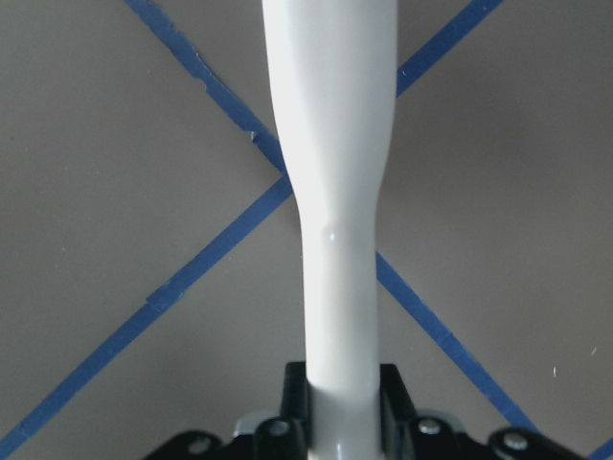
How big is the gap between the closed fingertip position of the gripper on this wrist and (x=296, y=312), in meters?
0.080

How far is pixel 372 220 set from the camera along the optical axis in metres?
0.126

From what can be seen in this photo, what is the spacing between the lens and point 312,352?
0.129 metres

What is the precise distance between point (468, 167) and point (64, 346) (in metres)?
0.231

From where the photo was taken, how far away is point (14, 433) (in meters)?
0.246

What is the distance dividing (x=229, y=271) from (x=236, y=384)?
65 millimetres

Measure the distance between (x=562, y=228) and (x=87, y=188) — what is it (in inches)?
9.54

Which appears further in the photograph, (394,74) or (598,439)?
(598,439)

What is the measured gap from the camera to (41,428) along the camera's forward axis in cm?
24.6

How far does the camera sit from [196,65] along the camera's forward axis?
20.6cm

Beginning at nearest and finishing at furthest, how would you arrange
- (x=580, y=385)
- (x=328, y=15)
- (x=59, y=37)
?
(x=328, y=15)
(x=59, y=37)
(x=580, y=385)

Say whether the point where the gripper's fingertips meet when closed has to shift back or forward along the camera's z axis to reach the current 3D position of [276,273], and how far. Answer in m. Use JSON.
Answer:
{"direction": "forward", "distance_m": 0.071}

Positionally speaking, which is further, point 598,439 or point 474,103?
point 598,439

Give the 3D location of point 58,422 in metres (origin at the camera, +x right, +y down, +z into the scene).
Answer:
(-0.141, 0.109, 0.245)

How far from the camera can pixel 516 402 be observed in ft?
0.823

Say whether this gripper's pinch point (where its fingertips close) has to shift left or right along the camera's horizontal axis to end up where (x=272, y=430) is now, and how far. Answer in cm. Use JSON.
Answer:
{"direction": "left", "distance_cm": 2.1}

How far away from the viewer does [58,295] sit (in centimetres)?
22.9

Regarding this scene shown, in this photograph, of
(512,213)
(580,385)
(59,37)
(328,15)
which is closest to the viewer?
(328,15)

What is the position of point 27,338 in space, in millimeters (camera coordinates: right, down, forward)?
(-151, 59, 234)

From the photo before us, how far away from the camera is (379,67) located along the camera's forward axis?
0.383 feet

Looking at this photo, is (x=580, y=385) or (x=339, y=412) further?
(x=580, y=385)

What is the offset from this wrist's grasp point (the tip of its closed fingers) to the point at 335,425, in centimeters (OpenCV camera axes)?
(-0.4, -0.4, -3.3)

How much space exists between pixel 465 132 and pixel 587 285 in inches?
4.27

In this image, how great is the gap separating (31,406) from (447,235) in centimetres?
24.5

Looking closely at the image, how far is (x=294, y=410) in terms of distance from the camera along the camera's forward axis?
0.409 ft

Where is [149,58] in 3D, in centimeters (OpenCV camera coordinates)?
(-7.5, -7.8, 20.4)

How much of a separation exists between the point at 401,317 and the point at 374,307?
0.117 meters
